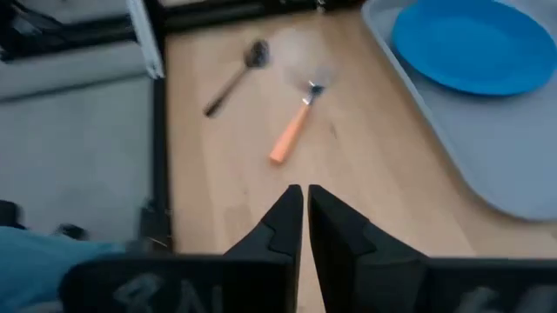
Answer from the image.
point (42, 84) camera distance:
46 cm
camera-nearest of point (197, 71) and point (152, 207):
Point (152, 207)
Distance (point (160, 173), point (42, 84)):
29 cm
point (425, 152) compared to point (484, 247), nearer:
Point (484, 247)
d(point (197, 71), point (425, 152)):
37 cm
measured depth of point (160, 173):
37 cm
